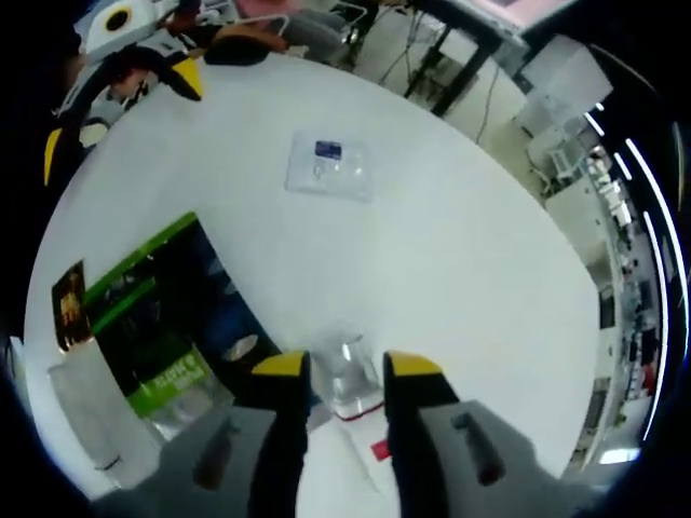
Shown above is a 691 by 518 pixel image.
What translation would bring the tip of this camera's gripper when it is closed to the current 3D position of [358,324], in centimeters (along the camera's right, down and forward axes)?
(-0.2, -1.2, 1.0)

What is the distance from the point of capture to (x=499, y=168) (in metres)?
0.27

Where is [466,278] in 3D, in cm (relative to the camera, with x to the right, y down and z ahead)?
(10.6, 2.0, 17.6)

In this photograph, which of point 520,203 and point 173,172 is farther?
point 520,203

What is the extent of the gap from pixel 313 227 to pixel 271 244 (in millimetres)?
30

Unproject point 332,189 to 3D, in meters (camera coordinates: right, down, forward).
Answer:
(-0.009, -0.049, 0.163)

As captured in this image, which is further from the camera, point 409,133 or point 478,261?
point 409,133

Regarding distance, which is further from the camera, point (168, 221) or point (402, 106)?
point (402, 106)

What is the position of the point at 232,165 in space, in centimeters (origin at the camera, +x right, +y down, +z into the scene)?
(-8.4, -6.8, 14.6)

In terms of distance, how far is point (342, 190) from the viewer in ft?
0.55

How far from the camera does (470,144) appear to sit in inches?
10.21

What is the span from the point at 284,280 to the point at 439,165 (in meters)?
0.20

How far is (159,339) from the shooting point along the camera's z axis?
9.4 cm

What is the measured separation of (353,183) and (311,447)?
0.624 feet

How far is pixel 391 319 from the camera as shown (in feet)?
0.48

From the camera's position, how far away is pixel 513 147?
6.776ft

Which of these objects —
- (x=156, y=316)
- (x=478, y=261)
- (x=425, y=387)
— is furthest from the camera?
(x=478, y=261)

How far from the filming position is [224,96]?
0.17 m

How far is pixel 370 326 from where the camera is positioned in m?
0.14

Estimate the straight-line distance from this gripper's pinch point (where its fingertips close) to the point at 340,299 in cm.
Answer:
3.3

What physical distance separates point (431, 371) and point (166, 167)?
22.0 centimetres

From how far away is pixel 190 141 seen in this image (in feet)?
0.47

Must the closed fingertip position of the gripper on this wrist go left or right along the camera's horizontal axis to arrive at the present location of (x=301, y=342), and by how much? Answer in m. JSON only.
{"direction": "left", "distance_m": 0.036}

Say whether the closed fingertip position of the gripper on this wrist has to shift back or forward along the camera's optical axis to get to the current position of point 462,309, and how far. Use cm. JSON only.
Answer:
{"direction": "forward", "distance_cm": 3.8}

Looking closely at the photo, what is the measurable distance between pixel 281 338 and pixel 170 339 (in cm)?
7.0

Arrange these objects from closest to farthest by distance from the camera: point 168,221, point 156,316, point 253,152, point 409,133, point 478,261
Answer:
1. point 156,316
2. point 168,221
3. point 253,152
4. point 478,261
5. point 409,133

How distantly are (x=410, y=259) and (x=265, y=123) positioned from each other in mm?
169
